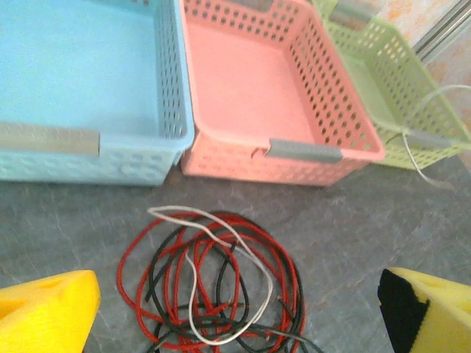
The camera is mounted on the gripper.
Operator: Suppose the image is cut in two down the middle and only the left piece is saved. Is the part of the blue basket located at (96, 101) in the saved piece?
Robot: yes
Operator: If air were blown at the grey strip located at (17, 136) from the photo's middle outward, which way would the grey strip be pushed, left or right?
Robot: left
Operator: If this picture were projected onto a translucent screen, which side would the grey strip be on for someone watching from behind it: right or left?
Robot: right
